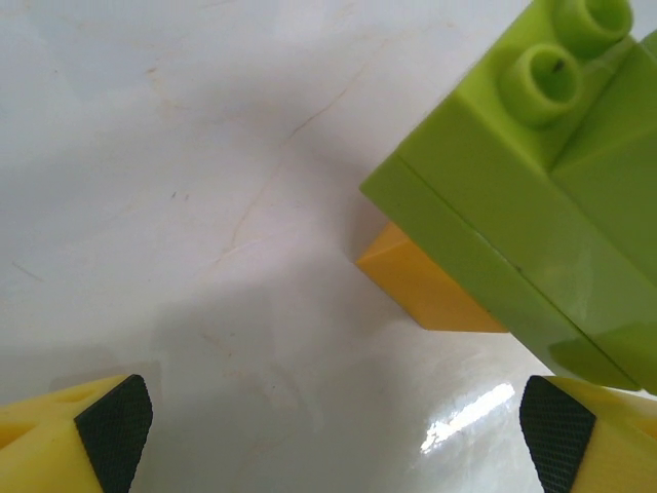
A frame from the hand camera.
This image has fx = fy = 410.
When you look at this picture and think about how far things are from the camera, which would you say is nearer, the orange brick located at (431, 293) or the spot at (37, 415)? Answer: the spot at (37, 415)
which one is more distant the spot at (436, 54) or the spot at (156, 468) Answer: the spot at (436, 54)
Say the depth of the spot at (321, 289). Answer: 11.9 cm
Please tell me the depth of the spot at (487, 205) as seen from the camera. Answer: 6.1 cm
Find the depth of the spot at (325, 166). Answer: 12.6 cm
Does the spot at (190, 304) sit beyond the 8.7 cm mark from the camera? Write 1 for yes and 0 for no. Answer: 1
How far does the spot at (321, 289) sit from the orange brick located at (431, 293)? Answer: 3.3 cm
